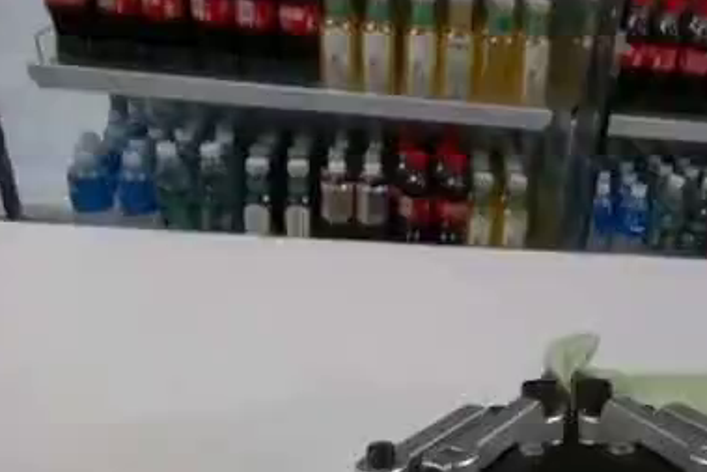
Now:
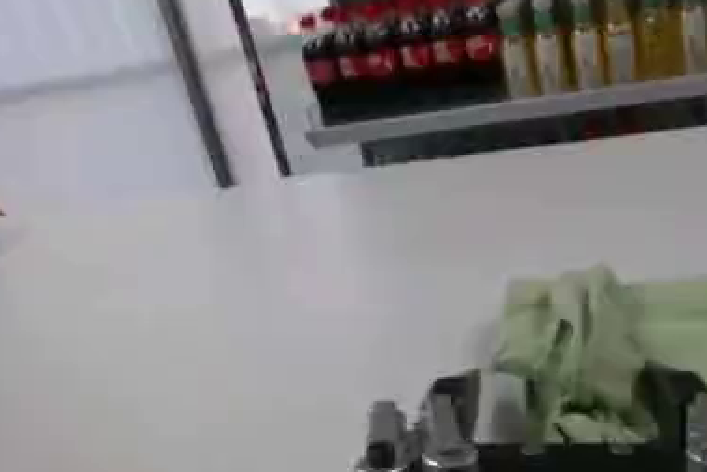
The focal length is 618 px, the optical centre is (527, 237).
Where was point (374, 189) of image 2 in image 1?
[168, 287]
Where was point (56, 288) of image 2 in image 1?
out of view
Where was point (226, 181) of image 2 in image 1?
out of view
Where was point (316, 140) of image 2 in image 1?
[43, 78]
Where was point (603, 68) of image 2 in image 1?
[436, 79]
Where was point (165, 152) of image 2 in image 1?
out of view
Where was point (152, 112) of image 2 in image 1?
out of view
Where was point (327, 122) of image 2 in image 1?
[64, 57]
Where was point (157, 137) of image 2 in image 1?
out of view
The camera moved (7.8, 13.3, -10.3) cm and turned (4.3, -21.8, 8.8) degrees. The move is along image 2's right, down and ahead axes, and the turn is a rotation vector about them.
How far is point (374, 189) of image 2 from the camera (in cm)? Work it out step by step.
In image 1: (168, 287)
Lens distortion: small
Corrected for the turn = (168, 287) rotated by (-4.3, 21.8, -8.8) degrees = (447, 357)
Shift in y = 357 − 189 = 168 px
Pixels from centre = 357 − 237 = 120 px
Depth = (focal length × move down − pixels from centre × move ahead) / shift = (618 × 13.3 − 120 × (-10.3)) / 168 = (8219.4 − (-1236)) / 168 = 9455.4 / 168 = 56.3 cm
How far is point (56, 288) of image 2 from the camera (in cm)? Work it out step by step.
In image 1: out of view, so can't triangulate
Estimated depth ≈ 44.2 cm
